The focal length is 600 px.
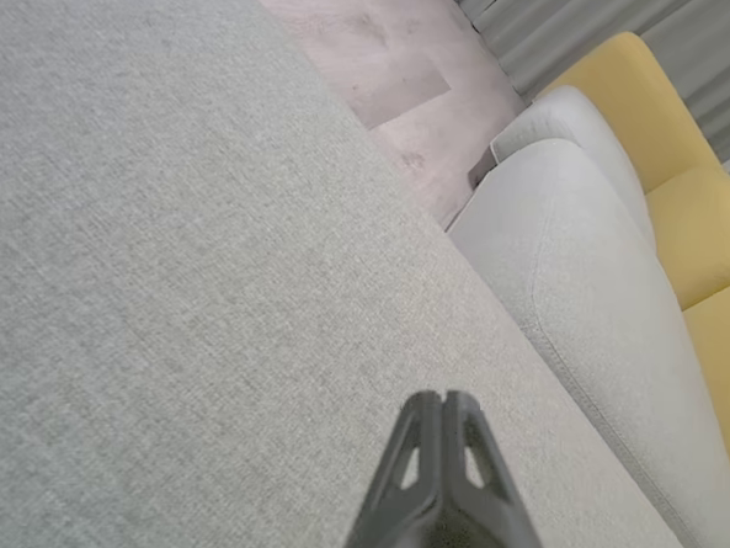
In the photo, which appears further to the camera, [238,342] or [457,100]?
[457,100]

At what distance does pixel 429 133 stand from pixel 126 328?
1696mm

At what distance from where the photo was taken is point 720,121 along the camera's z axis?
10.745ft

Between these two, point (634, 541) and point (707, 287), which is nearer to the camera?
point (634, 541)

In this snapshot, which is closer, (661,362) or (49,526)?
(49,526)

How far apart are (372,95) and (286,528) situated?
1529 millimetres

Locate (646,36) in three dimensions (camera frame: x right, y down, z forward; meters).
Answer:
(1.505, -1.271, 3.248)

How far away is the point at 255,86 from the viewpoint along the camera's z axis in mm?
322

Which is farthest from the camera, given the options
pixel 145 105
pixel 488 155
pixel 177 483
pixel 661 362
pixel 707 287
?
pixel 488 155

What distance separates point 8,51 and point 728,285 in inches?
68.80

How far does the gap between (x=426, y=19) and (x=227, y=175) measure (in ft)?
8.420

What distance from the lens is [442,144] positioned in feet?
6.110

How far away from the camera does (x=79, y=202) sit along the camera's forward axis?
7.50 inches

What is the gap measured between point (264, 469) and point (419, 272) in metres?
0.173

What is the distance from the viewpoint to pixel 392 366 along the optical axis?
0.251 metres

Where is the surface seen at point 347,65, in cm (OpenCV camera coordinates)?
(-3.6, -50.4, 158.0)

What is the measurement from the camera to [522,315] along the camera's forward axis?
1.999 ft

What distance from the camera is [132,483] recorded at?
14.8 centimetres

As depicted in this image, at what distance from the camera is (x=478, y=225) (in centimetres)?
99.2

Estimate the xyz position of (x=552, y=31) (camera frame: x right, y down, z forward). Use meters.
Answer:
(1.023, -1.315, 3.387)

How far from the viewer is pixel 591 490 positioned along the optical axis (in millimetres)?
330

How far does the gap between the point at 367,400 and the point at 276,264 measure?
0.205 ft

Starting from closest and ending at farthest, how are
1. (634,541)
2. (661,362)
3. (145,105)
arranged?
(145,105) < (634,541) < (661,362)
